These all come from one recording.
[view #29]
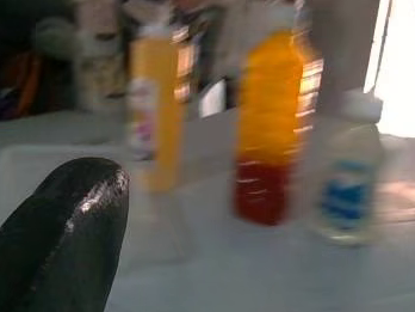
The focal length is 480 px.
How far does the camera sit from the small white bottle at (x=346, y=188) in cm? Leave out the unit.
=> 40.6
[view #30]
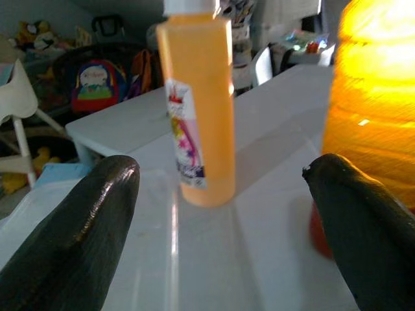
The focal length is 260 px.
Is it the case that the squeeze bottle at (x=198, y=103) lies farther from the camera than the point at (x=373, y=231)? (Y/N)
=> Y
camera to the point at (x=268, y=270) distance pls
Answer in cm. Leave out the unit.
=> 17.9
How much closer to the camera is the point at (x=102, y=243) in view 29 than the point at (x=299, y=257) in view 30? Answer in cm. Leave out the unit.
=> 9.9
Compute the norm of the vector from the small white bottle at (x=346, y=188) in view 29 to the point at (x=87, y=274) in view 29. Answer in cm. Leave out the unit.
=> 35.5
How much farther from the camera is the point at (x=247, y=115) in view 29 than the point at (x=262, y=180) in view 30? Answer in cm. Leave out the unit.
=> 16.1
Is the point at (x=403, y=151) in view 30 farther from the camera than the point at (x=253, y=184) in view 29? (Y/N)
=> N
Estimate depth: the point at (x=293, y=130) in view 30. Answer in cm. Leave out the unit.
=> 35.8
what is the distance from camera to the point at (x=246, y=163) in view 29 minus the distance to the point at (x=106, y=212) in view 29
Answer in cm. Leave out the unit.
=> 34.1
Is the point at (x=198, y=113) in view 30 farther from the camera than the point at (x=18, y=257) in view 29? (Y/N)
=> Y
